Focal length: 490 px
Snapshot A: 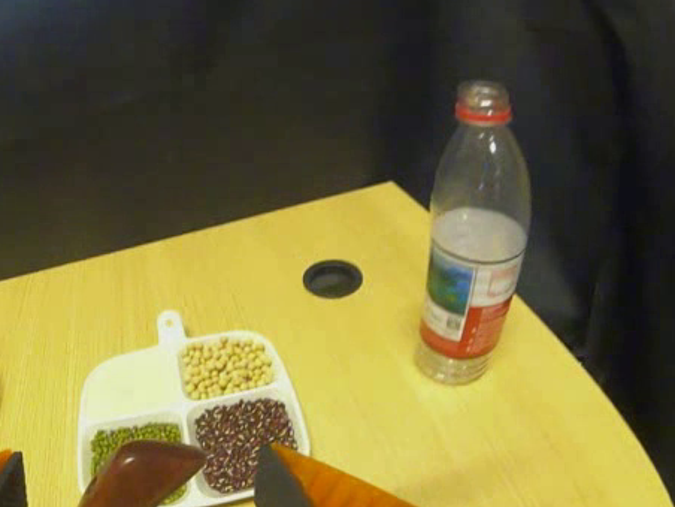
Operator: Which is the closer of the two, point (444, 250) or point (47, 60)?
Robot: point (444, 250)
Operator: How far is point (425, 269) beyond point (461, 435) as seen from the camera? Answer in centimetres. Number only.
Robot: 12.7
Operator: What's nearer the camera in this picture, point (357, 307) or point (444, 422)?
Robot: point (444, 422)
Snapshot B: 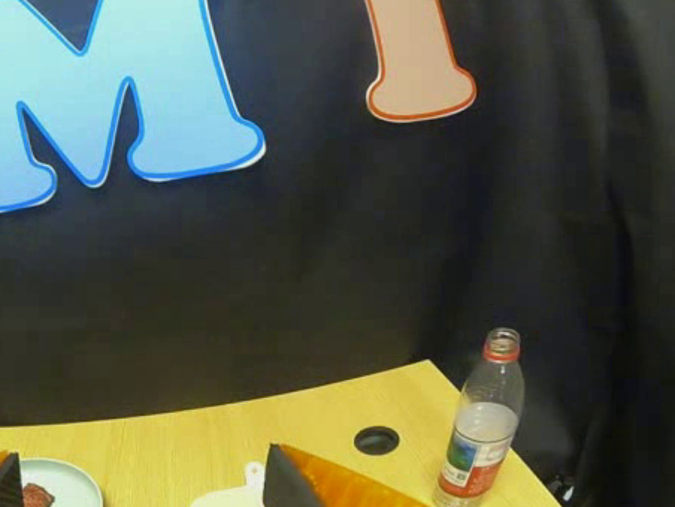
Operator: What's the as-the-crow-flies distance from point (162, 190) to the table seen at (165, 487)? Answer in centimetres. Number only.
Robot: 35.9
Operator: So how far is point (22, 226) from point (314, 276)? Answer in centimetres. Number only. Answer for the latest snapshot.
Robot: 32.8
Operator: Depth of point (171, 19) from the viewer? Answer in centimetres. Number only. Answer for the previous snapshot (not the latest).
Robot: 33.1
